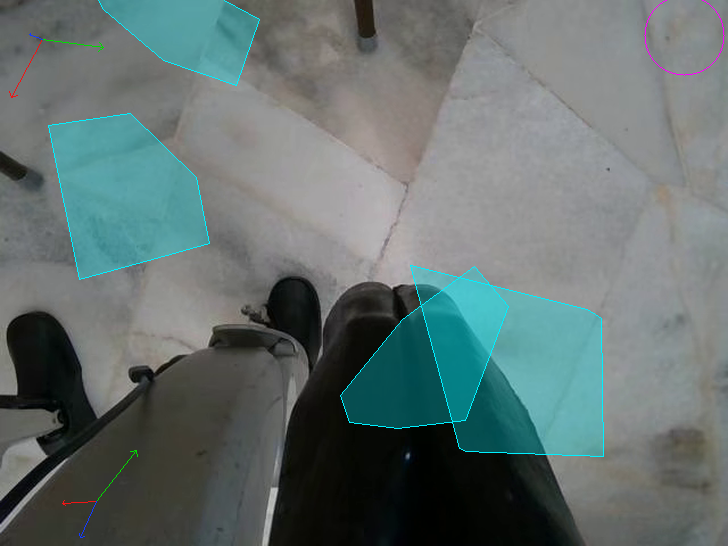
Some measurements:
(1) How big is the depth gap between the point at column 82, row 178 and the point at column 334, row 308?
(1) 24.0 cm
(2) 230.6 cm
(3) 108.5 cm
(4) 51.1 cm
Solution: 4
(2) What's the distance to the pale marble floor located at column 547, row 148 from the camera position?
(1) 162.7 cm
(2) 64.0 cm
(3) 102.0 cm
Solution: 2
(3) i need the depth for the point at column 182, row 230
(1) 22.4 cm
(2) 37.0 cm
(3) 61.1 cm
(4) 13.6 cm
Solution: 3
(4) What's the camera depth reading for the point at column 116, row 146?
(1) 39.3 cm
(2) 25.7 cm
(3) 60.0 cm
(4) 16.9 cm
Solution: 3
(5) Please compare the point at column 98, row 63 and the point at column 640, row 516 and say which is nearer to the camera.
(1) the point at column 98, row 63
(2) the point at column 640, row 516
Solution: 1
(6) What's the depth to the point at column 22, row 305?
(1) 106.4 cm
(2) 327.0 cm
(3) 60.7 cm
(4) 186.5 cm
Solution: 3
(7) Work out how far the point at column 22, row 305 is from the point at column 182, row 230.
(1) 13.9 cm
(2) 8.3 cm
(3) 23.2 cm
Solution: 3
